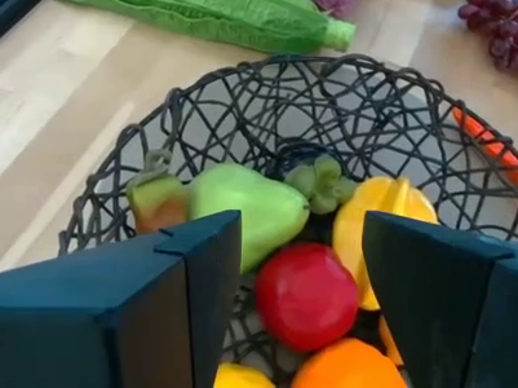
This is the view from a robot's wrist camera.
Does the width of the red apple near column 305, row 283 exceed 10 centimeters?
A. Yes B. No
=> B. No
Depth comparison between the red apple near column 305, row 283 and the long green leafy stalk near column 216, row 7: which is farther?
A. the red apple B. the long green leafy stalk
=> B. the long green leafy stalk
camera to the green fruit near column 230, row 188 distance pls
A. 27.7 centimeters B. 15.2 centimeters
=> A. 27.7 centimeters
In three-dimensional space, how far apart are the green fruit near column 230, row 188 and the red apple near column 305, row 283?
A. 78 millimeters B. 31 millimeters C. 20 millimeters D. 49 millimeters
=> A. 78 millimeters
